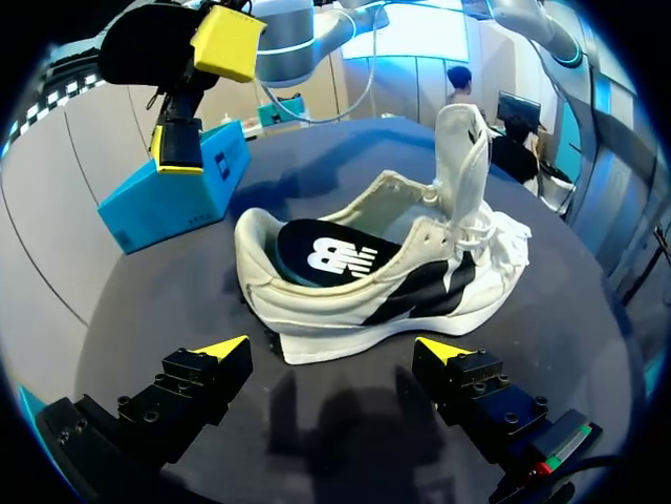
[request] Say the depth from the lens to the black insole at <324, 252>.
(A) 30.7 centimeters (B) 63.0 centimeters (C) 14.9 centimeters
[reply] C
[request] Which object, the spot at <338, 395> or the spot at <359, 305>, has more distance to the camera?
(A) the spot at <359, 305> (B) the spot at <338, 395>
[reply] B
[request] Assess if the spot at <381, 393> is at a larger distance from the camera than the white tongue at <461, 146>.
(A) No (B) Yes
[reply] B
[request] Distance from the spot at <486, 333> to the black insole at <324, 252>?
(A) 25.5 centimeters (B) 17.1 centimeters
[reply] B
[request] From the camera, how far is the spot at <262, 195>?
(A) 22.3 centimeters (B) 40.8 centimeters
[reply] B
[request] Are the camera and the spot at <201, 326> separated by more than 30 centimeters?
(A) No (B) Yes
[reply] A
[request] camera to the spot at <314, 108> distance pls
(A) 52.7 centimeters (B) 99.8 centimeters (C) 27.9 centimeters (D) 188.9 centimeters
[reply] D
